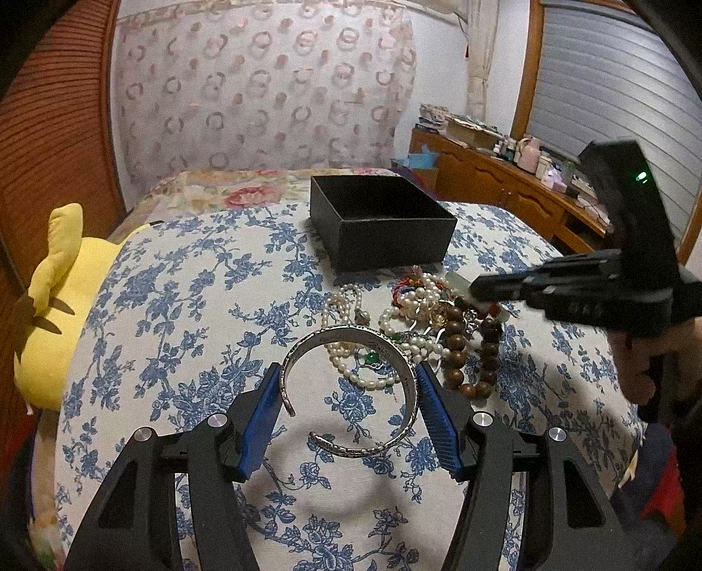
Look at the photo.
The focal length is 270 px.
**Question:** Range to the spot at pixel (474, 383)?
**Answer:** 184 millimetres

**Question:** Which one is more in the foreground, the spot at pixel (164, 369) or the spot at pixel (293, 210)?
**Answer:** The spot at pixel (164, 369)

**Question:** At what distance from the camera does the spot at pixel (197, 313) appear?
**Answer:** 202 millimetres

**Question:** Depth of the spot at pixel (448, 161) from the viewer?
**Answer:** 1688 millimetres

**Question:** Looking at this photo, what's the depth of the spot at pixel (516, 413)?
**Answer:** 164 millimetres

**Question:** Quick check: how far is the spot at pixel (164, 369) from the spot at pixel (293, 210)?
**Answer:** 264 millimetres

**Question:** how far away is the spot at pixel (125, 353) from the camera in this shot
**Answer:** 161 millimetres

